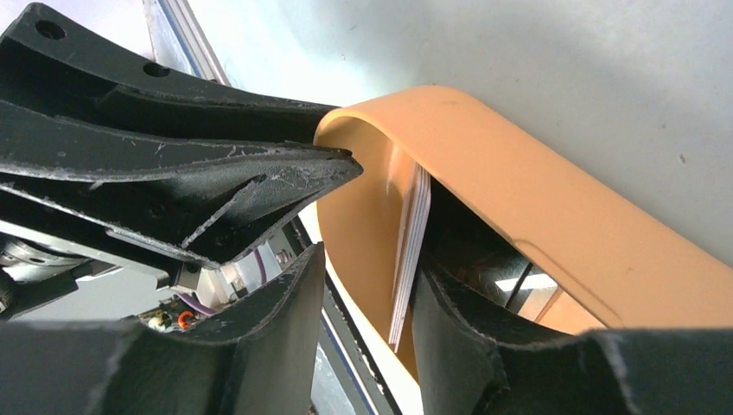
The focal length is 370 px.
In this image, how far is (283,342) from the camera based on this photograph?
7.4 centimetres

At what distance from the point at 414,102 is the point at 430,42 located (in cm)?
3.1

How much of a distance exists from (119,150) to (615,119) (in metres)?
0.147

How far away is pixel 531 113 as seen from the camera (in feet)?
0.370

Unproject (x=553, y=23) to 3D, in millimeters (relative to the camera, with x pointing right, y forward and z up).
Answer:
(48, 97, 48)

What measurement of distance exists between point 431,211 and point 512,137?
47mm

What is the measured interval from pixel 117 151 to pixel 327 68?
111 mm

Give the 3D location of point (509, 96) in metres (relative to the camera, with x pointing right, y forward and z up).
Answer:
(0.044, 0.116, 0.035)

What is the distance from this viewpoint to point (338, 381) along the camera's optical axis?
0.439 meters

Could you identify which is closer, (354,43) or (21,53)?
(21,53)

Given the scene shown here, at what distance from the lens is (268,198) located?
151 millimetres

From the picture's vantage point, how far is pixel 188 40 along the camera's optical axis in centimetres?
39.0

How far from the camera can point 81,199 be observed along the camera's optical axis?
0.414 ft

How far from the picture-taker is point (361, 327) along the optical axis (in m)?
0.314

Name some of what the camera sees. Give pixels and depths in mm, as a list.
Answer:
- credit cards (414, 234): 123 mm
- tray wall (519, 200): 89 mm

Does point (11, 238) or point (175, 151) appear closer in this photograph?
point (175, 151)

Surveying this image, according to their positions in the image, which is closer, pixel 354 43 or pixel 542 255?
pixel 542 255

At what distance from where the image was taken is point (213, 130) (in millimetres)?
148
